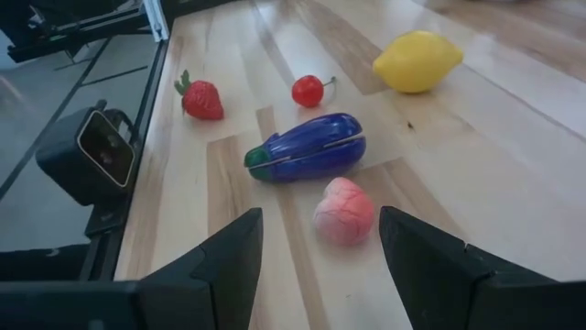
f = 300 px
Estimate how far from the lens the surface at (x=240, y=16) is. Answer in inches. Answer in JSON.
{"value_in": 17.9}

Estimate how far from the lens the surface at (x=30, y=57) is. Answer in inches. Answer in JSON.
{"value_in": 20.1}

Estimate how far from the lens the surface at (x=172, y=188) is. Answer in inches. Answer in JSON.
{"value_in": 8.0}

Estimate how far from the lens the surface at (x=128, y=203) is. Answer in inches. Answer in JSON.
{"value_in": 7.8}

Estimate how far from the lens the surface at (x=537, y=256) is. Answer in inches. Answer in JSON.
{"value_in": 5.0}

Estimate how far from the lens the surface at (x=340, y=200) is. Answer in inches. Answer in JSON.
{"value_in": 5.5}

